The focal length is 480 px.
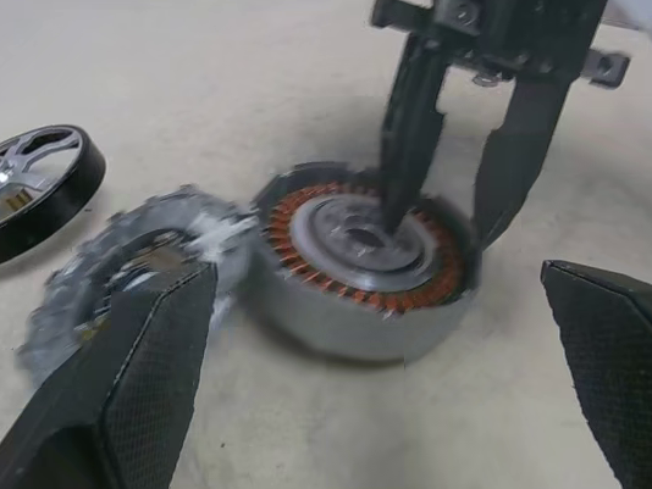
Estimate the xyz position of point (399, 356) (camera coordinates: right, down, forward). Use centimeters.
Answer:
(2.5, 3.8, 16.3)

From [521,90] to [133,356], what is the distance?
15.3 cm

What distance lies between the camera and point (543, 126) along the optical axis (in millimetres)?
165

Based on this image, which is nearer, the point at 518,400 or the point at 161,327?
the point at 161,327

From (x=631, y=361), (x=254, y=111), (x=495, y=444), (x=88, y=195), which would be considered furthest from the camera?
(x=254, y=111)

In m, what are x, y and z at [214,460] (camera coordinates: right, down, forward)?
(-0.032, 0.061, 0.137)

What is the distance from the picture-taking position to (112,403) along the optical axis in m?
0.06

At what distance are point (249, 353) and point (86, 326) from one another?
2.05 inches

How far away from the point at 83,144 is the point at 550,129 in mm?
189

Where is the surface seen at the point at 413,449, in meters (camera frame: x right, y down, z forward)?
(0.026, 0.061, 0.143)

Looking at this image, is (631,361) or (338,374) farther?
(338,374)

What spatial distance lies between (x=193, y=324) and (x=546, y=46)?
13.4 cm

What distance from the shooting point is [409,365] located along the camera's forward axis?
0.17 m

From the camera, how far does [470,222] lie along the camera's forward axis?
7.47 inches

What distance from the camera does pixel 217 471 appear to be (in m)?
0.14

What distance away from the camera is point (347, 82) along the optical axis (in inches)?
13.46

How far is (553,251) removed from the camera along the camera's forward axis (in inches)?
8.56

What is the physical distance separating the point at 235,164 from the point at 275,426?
0.15 m

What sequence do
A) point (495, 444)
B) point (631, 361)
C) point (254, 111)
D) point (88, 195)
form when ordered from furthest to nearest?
1. point (254, 111)
2. point (88, 195)
3. point (495, 444)
4. point (631, 361)

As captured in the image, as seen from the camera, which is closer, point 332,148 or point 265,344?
point 265,344

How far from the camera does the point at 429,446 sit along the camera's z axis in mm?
144

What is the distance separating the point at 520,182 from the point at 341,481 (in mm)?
118

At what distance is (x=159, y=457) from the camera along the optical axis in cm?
7.2
